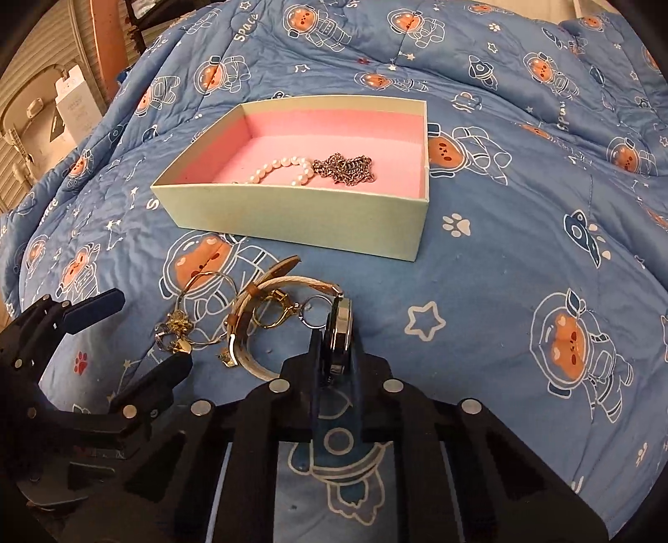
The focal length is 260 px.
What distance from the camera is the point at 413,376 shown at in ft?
0.369

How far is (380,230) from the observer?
0.450ft

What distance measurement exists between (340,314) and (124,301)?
0.163 m

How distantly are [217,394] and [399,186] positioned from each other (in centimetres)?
19.1

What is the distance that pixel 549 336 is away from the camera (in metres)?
0.110

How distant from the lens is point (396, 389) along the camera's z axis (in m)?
0.077

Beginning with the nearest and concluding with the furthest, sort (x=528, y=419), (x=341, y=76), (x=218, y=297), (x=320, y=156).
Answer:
(x=528, y=419) → (x=218, y=297) → (x=320, y=156) → (x=341, y=76)

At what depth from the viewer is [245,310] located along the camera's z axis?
123 millimetres

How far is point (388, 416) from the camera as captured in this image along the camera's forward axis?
2.75 inches

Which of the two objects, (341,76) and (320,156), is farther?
(341,76)

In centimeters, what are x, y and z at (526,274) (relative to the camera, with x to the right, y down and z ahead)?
(12.6, 0.3, 13.3)

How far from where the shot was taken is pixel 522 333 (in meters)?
0.115

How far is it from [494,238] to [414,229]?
0.071m

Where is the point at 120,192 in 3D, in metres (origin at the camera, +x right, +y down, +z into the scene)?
(-0.301, -0.109, 0.258)

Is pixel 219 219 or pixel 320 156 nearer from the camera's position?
pixel 219 219

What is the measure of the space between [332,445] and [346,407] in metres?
0.020

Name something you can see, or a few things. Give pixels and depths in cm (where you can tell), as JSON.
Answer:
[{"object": "dark chain", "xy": [343, 167]}, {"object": "pearl bracelet", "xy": [278, 164]}, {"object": "quilt", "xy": [521, 272], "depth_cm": 13.5}, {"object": "white carton", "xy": [77, 105]}, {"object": "pale green box", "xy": [292, 209], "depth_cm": 14.3}]

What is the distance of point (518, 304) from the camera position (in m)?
0.124
